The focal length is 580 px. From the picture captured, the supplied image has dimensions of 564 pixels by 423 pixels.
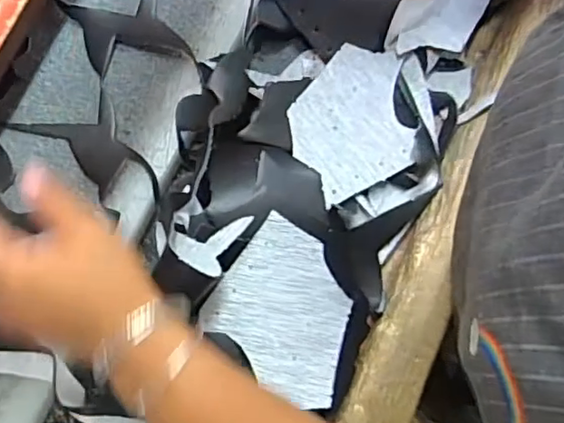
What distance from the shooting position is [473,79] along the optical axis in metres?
0.493

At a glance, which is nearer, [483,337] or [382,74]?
[483,337]

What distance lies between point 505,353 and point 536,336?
0.70 inches

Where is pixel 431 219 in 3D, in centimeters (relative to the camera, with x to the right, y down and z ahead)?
(10.9, 0.5, 45.3)

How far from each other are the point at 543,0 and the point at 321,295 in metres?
0.287

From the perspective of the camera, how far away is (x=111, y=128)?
465 mm

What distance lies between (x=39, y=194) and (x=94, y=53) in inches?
7.60

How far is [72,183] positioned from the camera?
45.3 cm

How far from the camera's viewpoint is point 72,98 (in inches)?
18.38

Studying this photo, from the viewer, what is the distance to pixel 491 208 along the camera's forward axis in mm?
302

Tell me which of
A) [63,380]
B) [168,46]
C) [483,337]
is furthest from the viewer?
[168,46]

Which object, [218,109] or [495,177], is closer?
[495,177]

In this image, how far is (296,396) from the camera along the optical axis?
16.84 inches

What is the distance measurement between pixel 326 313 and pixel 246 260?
70mm

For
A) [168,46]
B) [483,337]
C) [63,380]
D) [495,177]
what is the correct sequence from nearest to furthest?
[483,337] → [495,177] → [63,380] → [168,46]

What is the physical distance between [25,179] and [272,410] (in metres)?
0.200

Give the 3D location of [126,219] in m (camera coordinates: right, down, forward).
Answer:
(-0.122, 0.006, 0.447)

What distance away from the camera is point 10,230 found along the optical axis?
0.314m

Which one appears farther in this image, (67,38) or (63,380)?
(67,38)

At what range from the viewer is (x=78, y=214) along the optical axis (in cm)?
33.4

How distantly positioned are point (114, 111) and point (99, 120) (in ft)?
0.049

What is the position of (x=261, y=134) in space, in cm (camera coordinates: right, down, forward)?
(-1.7, -6.3, 47.3)

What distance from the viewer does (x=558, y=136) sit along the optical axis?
0.274 m
